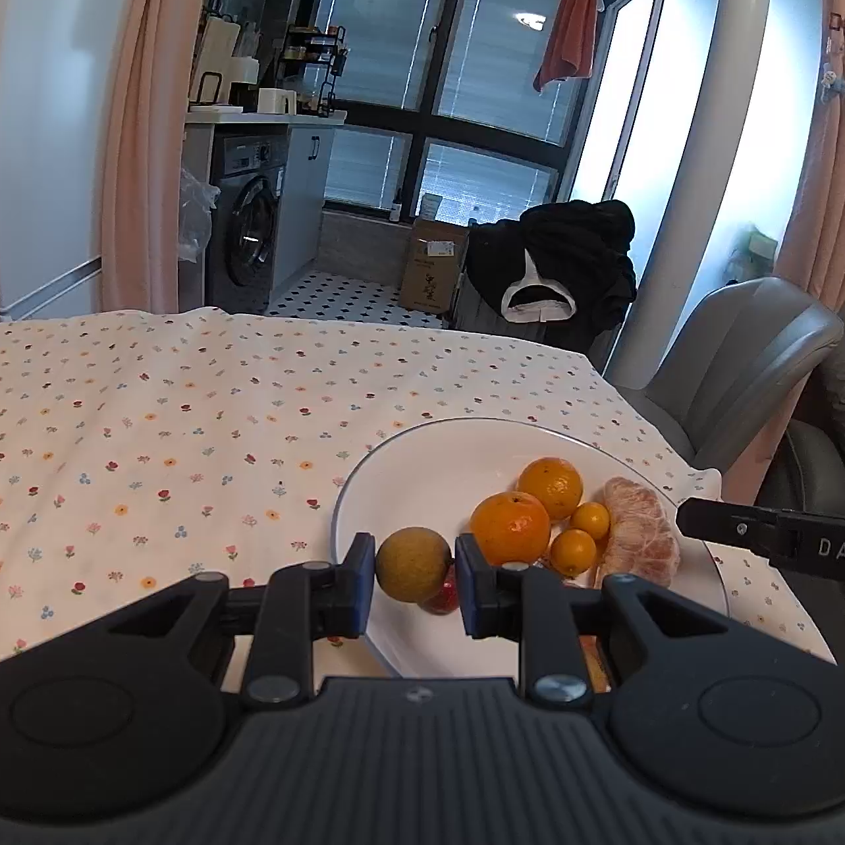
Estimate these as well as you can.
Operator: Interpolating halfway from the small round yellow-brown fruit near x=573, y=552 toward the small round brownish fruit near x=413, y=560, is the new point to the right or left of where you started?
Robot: left
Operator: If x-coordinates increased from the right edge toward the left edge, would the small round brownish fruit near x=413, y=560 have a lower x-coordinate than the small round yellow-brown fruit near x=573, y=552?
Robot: no
